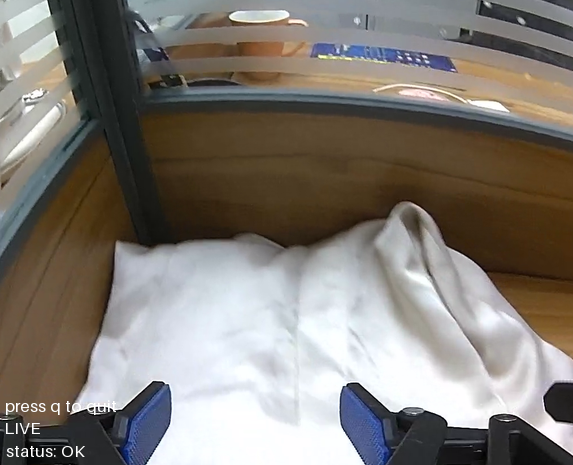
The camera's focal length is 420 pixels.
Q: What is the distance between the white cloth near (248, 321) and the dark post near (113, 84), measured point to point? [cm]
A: 18.7 cm
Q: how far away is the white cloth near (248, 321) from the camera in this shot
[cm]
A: 26.1 cm
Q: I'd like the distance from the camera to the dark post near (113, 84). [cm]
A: 26.3 cm
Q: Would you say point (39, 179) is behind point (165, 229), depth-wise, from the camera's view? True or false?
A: false
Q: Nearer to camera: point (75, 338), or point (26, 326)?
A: point (26, 326)
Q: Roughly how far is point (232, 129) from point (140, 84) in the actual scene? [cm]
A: 7.3 cm
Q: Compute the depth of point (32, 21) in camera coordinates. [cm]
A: 19.8 cm
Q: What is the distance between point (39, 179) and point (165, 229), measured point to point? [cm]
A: 14.1 cm
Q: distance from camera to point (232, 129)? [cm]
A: 27.9 cm
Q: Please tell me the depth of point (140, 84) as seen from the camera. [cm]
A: 26.8 cm
